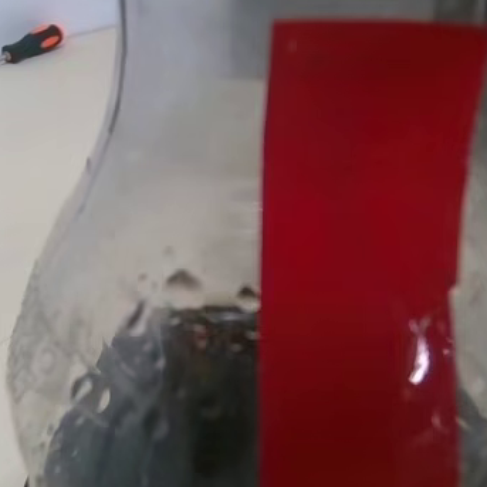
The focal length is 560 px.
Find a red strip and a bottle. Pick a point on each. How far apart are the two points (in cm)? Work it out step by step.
Red strip: at (374, 101), depth ≈ 7.8 cm
Bottle: at (293, 371), depth ≈ 7.3 cm
Offset across the image ≈ 3.9 cm
Depth offset = 7.8 - 7.3 = 0.5 cm
Straight-line distance = sqrt(offset across the image^2 + depth offset^2) = sqrt(3.9^2 + 0.5^2) = 3.9 cm
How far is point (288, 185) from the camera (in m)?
0.083
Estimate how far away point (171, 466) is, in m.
0.071
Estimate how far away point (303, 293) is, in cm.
7.9
